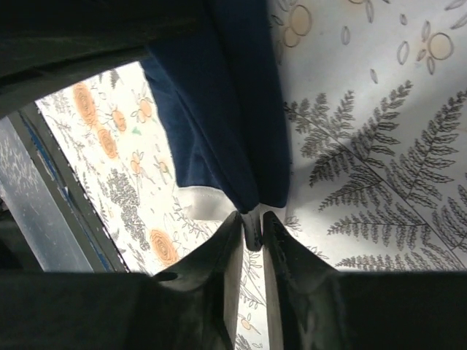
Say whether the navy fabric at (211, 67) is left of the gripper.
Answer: yes
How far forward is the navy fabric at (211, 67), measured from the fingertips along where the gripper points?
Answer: ~3.5 cm
